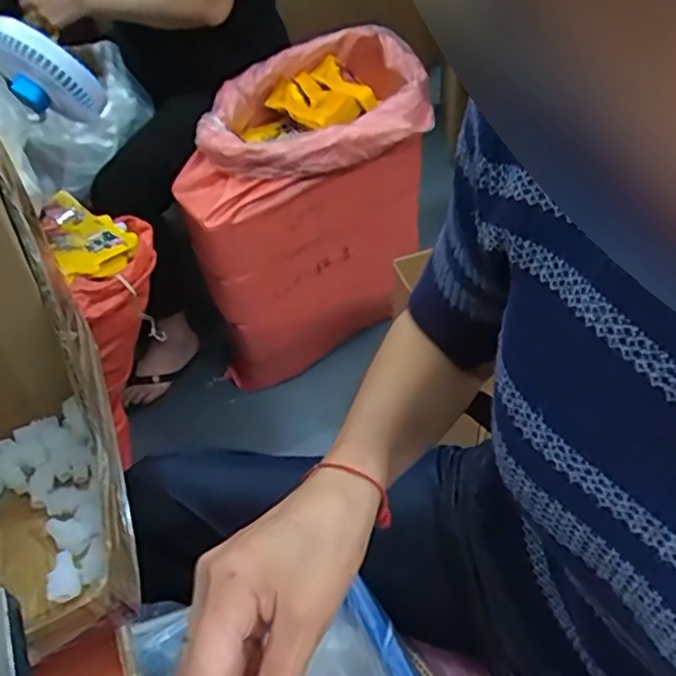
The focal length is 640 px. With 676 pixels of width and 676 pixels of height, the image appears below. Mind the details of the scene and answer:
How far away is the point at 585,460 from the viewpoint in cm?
27.0

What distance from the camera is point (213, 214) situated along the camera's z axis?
1.04 m

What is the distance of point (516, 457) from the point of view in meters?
0.30

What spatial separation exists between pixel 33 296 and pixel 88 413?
91 millimetres

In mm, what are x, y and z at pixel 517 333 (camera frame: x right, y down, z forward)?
(87, -2, 308)

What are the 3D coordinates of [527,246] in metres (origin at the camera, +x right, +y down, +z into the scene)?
(0.085, -0.041, 0.286)

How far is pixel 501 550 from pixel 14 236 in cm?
41.7

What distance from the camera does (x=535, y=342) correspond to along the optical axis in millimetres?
293

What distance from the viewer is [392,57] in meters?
1.14

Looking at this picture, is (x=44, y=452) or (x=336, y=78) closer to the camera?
(x=44, y=452)

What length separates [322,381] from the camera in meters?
1.38

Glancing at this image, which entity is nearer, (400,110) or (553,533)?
(553,533)

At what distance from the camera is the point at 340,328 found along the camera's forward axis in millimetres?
1356

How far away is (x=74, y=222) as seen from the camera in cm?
105.5

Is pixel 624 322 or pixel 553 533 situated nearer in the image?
pixel 624 322

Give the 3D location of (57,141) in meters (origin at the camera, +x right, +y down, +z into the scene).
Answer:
(-0.478, -0.335, 1.084)

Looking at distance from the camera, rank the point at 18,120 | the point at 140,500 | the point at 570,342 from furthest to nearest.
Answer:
the point at 18,120, the point at 140,500, the point at 570,342

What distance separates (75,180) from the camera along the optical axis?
1.19 metres

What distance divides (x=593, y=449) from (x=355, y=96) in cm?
92.6

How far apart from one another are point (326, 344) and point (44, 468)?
3.018ft

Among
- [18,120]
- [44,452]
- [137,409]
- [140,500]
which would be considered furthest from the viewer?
[137,409]

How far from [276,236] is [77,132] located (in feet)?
1.31

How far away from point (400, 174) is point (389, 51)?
21.5cm
